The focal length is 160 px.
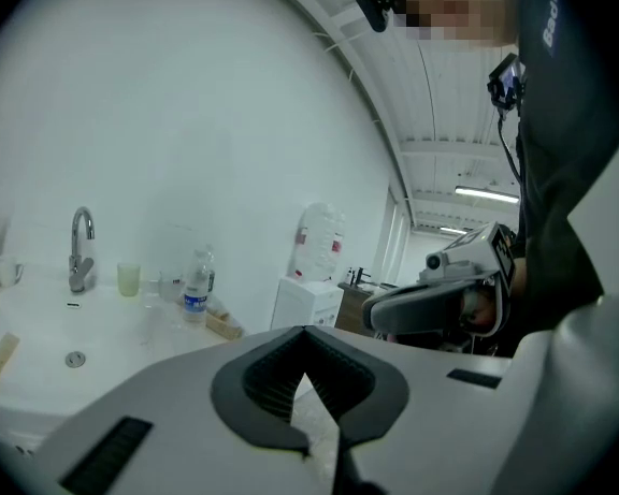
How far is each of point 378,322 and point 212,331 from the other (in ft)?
1.554

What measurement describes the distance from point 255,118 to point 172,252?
0.710 meters

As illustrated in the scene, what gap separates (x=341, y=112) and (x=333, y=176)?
61.0 centimetres

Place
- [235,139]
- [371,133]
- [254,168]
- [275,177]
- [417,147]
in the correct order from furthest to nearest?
[417,147]
[371,133]
[275,177]
[254,168]
[235,139]

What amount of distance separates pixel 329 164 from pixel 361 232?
913 mm

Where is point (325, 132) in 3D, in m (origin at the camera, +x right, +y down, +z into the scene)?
(0.119, -0.837, 1.032)

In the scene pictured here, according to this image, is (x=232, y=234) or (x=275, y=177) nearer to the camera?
(x=232, y=234)

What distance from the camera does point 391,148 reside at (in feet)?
7.105

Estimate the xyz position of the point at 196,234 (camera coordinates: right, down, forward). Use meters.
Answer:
(-0.452, -0.052, 0.563)

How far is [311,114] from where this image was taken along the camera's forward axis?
35.16 inches

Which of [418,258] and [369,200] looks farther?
[418,258]

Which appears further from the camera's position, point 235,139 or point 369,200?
point 369,200

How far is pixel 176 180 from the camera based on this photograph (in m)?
0.465

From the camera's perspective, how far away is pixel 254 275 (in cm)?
82.1

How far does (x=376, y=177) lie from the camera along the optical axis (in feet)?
6.306

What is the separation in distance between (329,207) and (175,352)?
89.3 centimetres

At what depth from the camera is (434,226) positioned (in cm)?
388.7

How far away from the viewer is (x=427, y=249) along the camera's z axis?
13.121 ft

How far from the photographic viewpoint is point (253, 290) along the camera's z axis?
83.1cm

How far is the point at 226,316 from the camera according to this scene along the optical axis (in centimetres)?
46.4

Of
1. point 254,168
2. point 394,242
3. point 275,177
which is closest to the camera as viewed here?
point 254,168

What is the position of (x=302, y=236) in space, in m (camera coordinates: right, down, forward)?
(-0.042, -0.065, 0.962)

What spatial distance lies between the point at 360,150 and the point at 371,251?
129.7 centimetres
